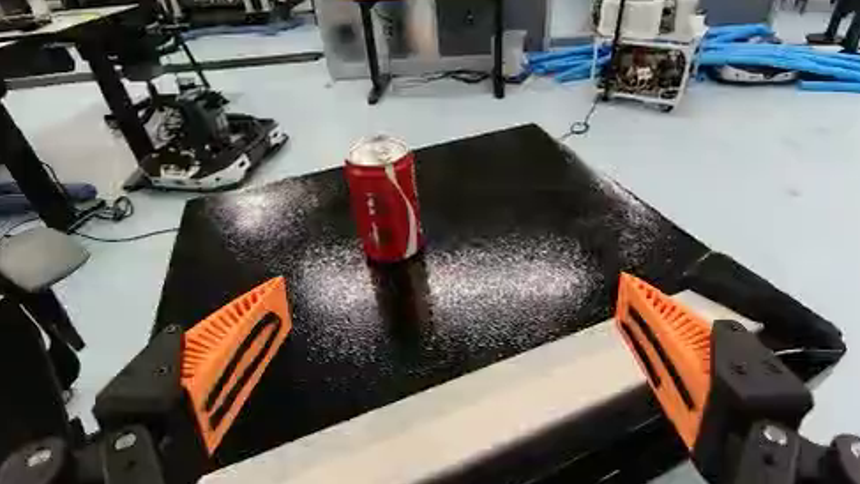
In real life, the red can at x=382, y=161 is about 11.1 cm long.
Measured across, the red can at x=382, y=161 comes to 5.3 cm.
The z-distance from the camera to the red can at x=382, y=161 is 33.4 cm.
